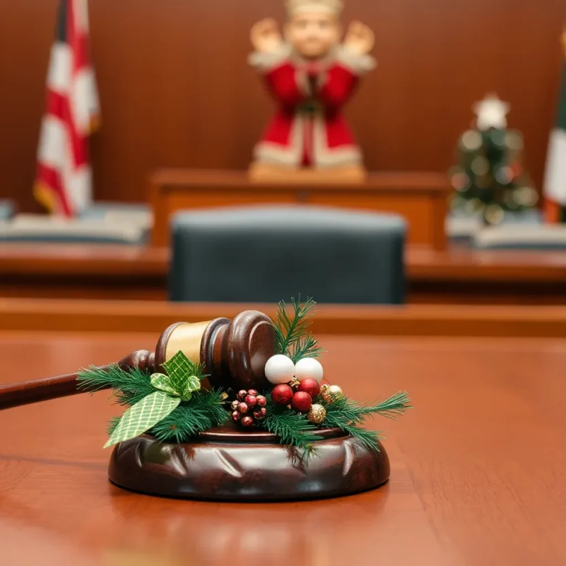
who is bigger, the green plaid ribbon bow or the holiday decoration arrangement located at <249, 407>? -> The holiday decoration arrangement, at its longest.
At what distance from the camera does the holiday decoration arrangement located at <249, 407> appear? No need to be exact. -> Around 567 mm.
Distance of the green plaid ribbon bow from the lens? No need to be exact. -> The green plaid ribbon bow sits about 571 mm away.
